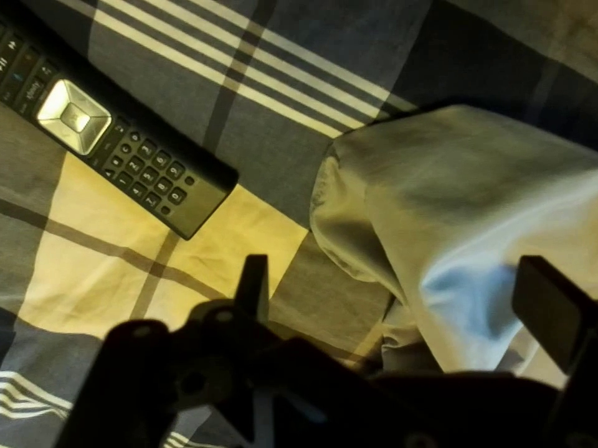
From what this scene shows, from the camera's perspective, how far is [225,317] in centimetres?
11.4

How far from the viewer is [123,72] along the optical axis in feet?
0.861

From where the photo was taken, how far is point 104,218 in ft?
0.999

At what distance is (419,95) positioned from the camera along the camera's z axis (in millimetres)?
256

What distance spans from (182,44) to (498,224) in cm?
19.3

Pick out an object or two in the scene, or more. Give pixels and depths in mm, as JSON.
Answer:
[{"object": "black remote", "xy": [149, 155], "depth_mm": 269}]

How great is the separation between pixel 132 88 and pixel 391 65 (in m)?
0.148

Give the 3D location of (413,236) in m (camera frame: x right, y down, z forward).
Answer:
(0.062, 0.007, 0.247)

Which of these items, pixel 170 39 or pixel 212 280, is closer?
pixel 170 39

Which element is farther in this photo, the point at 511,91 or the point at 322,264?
the point at 322,264

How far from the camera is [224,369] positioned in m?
0.113

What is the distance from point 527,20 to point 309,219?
16.3cm

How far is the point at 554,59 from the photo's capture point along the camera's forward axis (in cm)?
25.6

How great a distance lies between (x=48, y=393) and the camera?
1.177ft

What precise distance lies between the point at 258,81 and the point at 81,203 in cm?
14.4

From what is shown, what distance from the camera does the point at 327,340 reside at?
328 mm

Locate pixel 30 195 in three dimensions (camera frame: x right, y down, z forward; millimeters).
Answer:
(-175, -19, 298)

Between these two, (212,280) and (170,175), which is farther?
(212,280)
